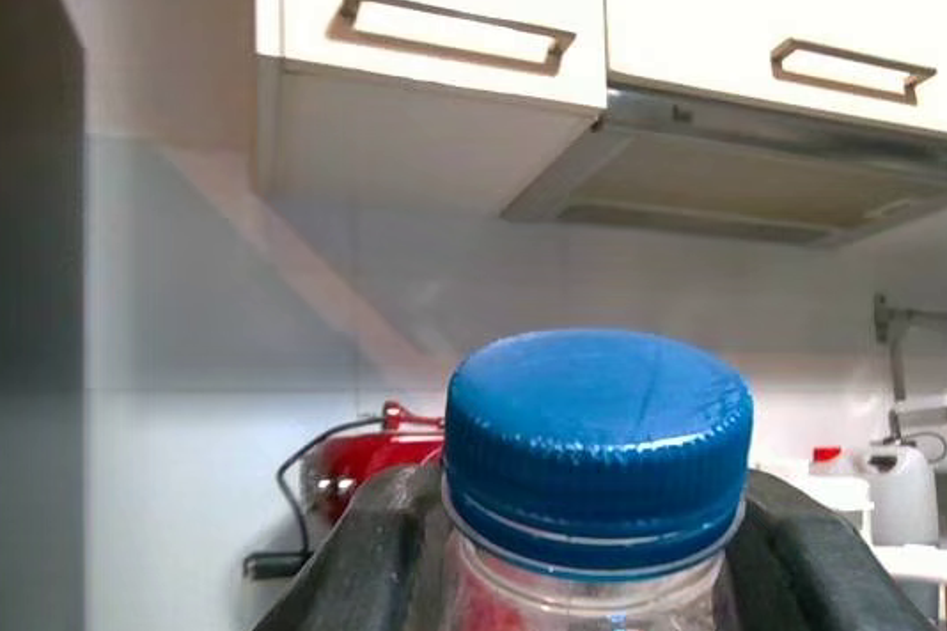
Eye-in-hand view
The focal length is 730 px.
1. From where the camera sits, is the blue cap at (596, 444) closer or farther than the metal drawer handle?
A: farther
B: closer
B
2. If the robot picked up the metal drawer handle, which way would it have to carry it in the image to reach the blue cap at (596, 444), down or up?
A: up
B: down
B
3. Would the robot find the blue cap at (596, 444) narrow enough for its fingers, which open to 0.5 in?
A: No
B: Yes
A
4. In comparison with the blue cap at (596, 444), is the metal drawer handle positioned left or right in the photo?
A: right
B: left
A
